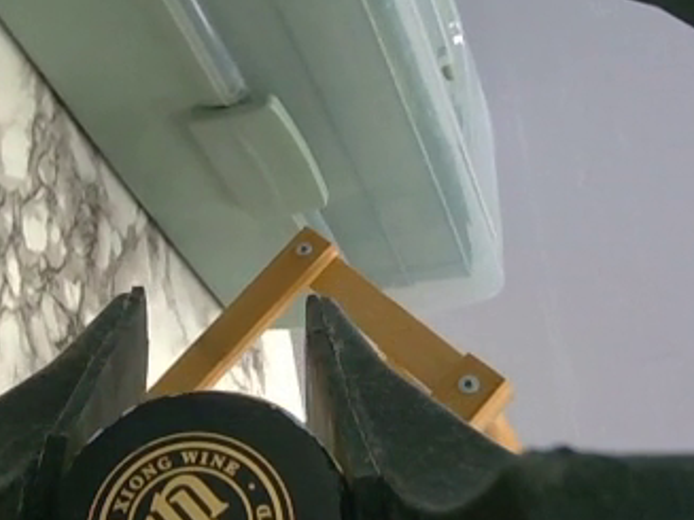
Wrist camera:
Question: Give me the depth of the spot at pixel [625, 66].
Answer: 70.6 centimetres

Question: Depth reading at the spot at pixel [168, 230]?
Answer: 57.0 centimetres

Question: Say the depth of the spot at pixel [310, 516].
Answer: 7.8 centimetres

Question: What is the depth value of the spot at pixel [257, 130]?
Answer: 45.6 centimetres

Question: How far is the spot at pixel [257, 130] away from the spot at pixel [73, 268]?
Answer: 13.6 centimetres

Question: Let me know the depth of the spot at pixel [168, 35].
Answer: 41.9 centimetres

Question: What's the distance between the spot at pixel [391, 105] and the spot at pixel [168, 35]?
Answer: 12.9 centimetres

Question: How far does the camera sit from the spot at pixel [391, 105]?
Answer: 46.6 centimetres

